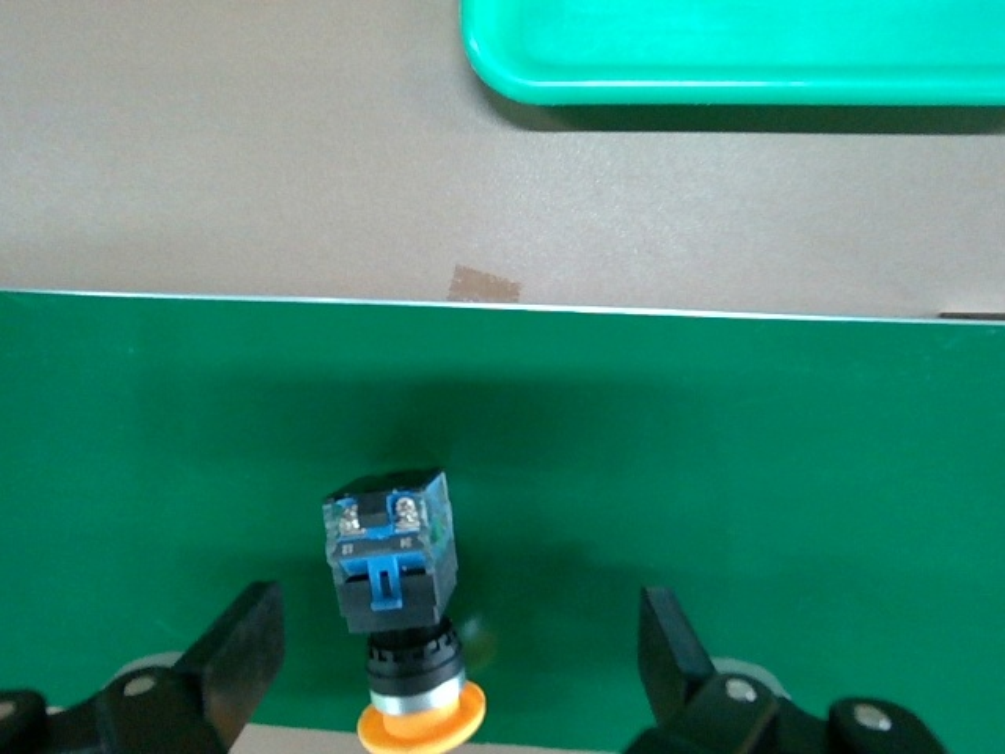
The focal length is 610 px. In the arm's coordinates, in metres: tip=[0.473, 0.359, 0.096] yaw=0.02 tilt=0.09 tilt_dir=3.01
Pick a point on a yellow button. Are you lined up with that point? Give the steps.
Yellow button: pixel (393, 597)
Going straight down, the gripper lands at: (482, 552)
Error right in the picture ≈ -0.018 m
Error up in the picture ≈ 0.002 m
Picture right, in the arm's axes = (cos(yaw), sin(yaw)) = (cos(0.02), sin(0.02)) = (1.000, 0.020)
Picture up, in the arm's axes = (-sin(yaw), cos(yaw)) = (-0.020, 1.000)
Move = error right × picture right + error up × picture up = -0.018 × (1.000, 0.020) + 0.002 × (-0.020, 1.000) = (-0.018, 0.002) m
New position = tip + move = (0.473, 0.359) + (-0.018, 0.002) = (0.455, 0.361) m
Length of the move = √((-0.018)² + 0.002²) = 0.018 m
Lined up (within 0.02 m)? 0.018 < 0.02, so yes
